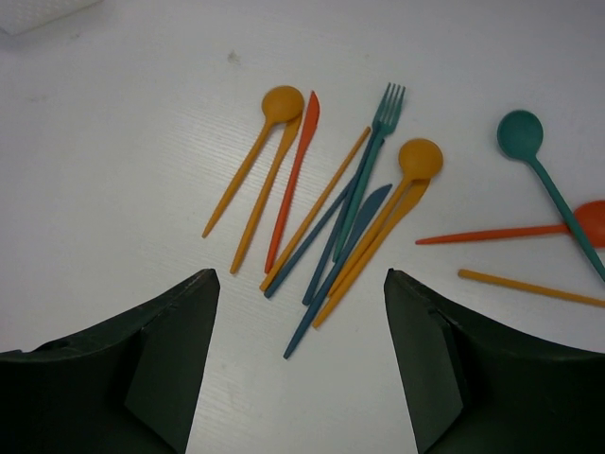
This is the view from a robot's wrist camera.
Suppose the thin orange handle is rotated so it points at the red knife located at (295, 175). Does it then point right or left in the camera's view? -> Left
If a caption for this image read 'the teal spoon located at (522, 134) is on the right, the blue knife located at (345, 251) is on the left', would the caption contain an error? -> No
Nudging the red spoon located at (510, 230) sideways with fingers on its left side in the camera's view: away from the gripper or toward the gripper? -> Away from the gripper
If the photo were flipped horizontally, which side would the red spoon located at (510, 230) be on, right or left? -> Left
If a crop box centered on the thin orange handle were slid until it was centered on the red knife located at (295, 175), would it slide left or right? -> Left
